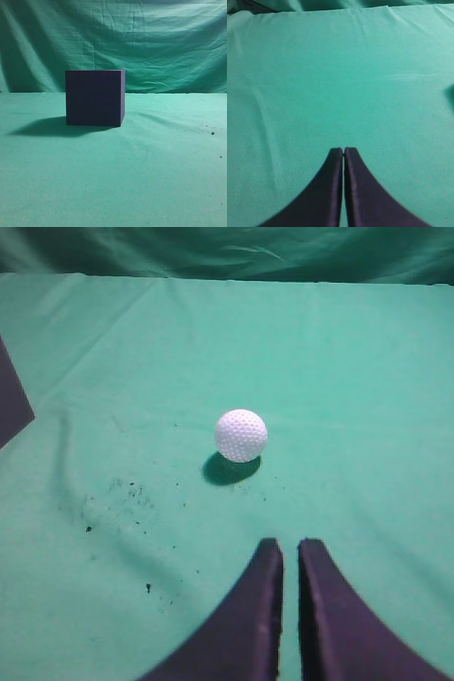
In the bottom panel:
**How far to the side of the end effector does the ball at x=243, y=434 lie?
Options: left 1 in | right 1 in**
left 1 in

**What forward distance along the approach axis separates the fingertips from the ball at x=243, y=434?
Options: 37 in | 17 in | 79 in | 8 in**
8 in

